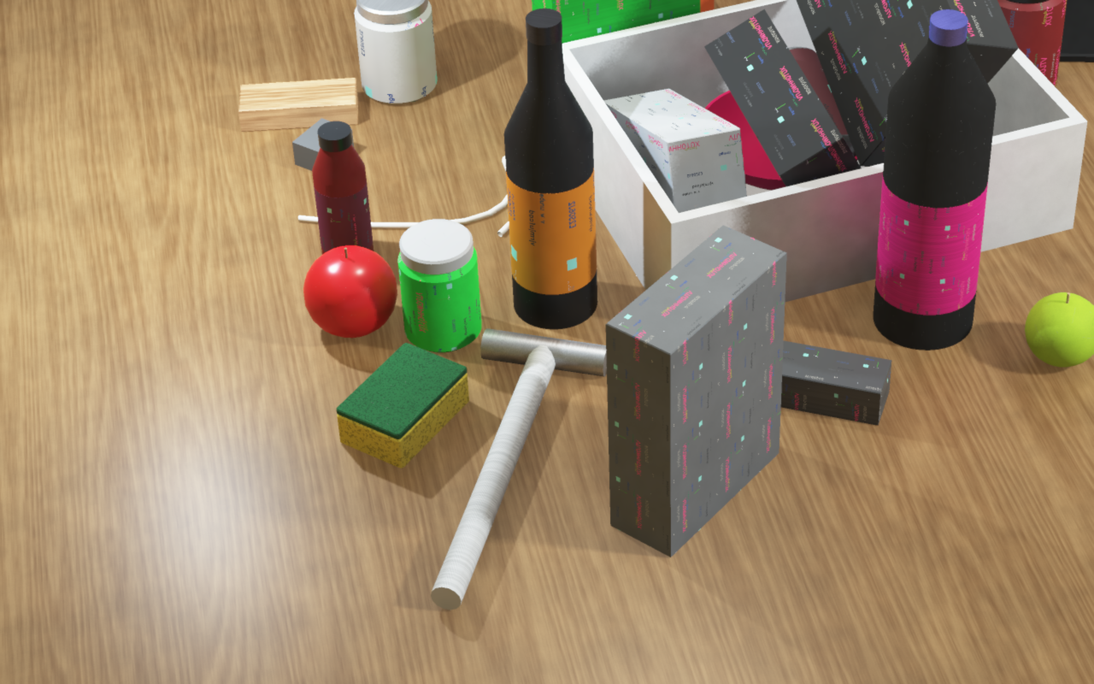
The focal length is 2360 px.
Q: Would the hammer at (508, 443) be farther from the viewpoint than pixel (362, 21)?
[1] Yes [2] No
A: 2
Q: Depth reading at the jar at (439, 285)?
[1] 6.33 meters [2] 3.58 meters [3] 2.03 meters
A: 3
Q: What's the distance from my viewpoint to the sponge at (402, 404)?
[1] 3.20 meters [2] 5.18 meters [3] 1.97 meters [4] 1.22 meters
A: 3
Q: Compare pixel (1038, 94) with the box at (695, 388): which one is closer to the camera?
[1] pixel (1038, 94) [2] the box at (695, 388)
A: 2
